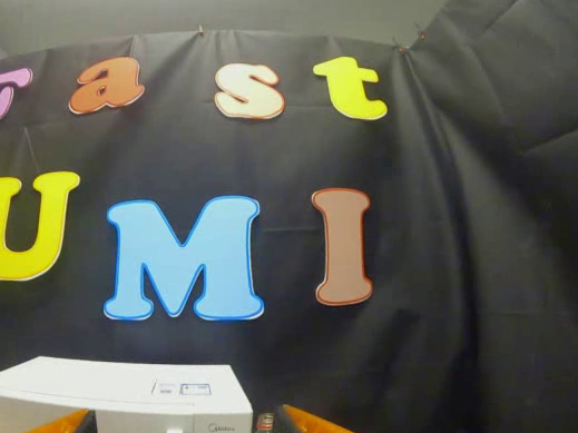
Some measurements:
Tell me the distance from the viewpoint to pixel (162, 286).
731 millimetres.
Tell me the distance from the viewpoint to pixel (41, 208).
738 millimetres.
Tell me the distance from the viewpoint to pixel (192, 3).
1726 millimetres.
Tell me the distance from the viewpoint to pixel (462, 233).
833 millimetres.
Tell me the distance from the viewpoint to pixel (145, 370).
530 millimetres.
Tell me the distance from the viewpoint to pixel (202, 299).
738 millimetres.
